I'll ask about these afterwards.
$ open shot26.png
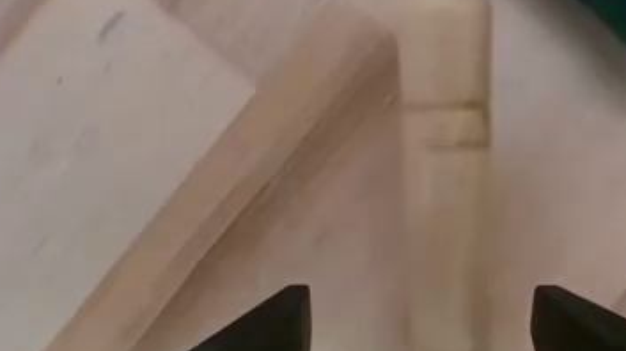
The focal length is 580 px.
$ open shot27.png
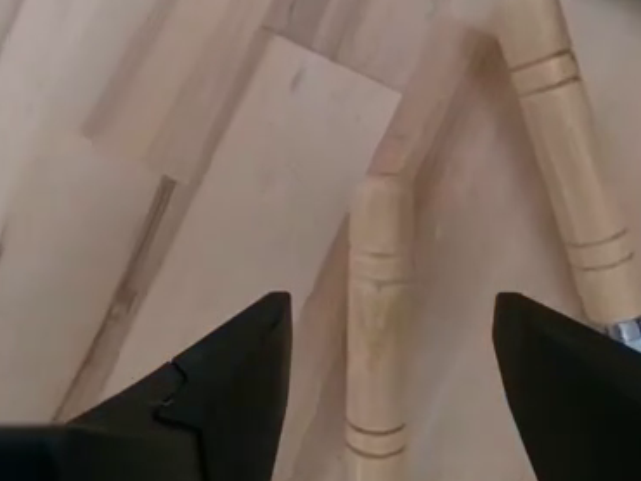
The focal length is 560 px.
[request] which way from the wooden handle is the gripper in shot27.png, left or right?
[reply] left
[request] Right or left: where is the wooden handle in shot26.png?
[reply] right
